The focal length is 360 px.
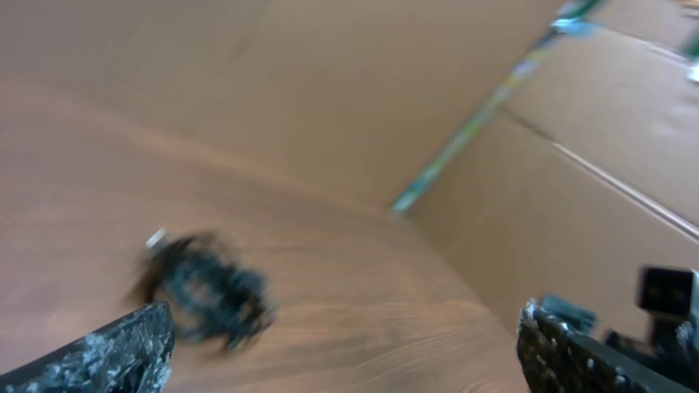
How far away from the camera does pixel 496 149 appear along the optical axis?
104.7cm

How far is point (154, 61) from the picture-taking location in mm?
529

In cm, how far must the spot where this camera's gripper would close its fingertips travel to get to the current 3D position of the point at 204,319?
25.7

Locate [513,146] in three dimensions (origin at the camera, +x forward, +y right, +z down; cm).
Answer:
(101.7, 46.8, -14.5)

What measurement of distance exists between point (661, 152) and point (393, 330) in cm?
78.5

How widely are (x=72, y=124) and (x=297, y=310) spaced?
0.319 meters

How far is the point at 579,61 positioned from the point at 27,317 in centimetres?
118.5

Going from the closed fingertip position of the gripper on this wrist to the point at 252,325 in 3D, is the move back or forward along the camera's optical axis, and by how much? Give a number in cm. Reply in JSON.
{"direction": "forward", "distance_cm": 24.3}

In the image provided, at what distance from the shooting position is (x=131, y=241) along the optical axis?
318 mm

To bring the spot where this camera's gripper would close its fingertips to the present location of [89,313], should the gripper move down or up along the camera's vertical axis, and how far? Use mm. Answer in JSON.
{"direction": "down", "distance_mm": 49}

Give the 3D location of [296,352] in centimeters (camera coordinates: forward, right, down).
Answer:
(34.8, -5.4, 15.3)

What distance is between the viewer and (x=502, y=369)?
2.055 feet

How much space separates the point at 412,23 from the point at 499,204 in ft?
1.868

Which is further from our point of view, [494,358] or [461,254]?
[461,254]

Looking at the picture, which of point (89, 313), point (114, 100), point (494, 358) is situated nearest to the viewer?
point (89, 313)

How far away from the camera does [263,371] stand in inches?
12.08

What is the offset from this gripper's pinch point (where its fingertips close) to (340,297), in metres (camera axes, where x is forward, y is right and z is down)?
(0.375, -0.013, 0.099)

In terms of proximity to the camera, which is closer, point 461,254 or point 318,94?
point 318,94

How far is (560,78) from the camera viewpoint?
0.973 m

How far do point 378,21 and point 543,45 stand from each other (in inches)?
20.57

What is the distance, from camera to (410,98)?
2.742 feet

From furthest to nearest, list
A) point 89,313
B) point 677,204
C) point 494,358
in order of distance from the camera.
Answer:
1. point 677,204
2. point 494,358
3. point 89,313

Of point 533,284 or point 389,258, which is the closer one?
point 389,258

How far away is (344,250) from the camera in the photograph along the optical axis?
22.92 inches

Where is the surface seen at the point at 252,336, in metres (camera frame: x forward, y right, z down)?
(0.328, -0.091, 0.130)

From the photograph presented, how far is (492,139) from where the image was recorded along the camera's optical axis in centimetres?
106.2

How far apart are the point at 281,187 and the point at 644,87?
90.4cm
